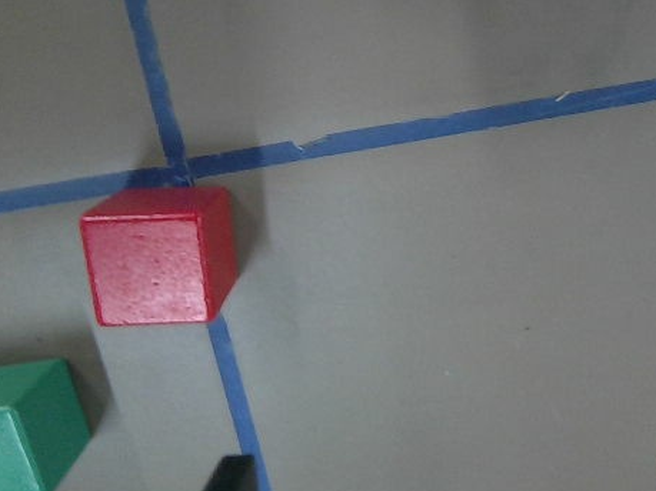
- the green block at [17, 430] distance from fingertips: 22 cm.
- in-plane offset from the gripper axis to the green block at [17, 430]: Left 18 cm, then down 5 cm.
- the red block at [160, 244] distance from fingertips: 16 cm.
